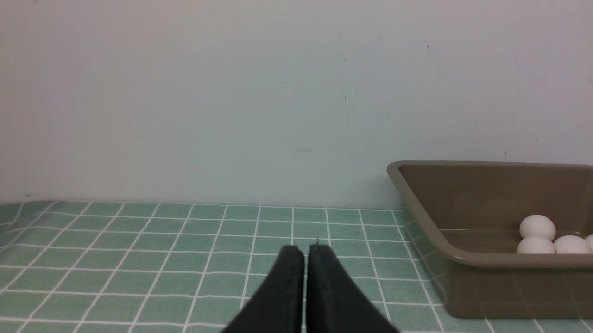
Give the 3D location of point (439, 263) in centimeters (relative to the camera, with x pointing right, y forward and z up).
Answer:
(13.4, 39.7, -8.7)

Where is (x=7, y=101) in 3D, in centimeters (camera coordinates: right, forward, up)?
(-35.1, 50.7, 8.5)

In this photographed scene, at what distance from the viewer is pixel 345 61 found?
504mm

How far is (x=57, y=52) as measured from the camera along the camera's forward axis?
19.12 inches

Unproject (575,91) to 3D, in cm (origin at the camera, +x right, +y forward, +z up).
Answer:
(35.5, 53.6, 10.3)

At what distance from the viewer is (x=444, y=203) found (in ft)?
1.778

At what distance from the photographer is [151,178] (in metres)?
0.558

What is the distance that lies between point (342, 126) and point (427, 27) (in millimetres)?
154

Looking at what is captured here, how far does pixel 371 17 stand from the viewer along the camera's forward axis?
0.483m

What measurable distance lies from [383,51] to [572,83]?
0.816ft

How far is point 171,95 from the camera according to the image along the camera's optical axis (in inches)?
20.17

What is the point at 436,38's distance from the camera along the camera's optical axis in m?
0.497

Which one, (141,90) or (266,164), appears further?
(266,164)

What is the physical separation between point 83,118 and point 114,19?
0.426ft

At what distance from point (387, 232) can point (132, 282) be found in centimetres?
30.9

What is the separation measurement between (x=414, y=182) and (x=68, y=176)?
44.8 centimetres

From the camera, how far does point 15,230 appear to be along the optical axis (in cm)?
47.6

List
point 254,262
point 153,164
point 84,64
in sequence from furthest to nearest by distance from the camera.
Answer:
1. point 153,164
2. point 84,64
3. point 254,262

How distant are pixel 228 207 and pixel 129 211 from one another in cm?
12.4

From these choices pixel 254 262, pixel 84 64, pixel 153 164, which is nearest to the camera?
pixel 254 262

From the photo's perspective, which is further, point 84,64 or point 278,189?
point 278,189

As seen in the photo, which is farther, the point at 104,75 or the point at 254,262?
the point at 104,75

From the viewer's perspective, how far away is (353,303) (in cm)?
8.2
